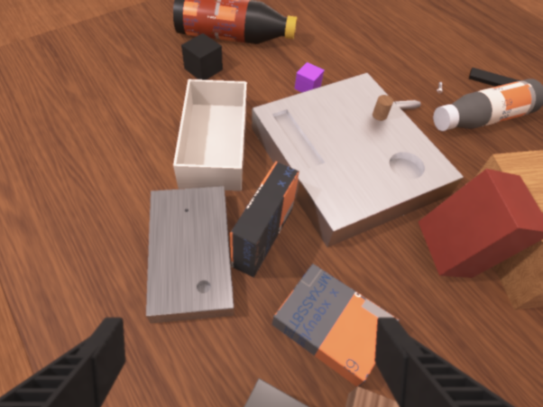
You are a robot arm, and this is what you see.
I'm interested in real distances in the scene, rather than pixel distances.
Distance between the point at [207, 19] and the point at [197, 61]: 8.1 cm
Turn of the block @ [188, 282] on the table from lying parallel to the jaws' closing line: 84 deg
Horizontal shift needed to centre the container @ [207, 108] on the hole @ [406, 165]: 22.5 cm
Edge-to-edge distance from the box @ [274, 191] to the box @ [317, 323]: 4.2 cm
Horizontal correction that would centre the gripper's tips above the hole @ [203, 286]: 11.4 cm
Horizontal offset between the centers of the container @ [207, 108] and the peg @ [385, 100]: 20.1 cm
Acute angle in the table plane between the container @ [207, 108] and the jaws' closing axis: 88 deg
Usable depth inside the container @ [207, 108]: 3.9 cm
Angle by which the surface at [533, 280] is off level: 90 deg
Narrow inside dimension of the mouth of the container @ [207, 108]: 6.8 cm
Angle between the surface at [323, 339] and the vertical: 90 deg
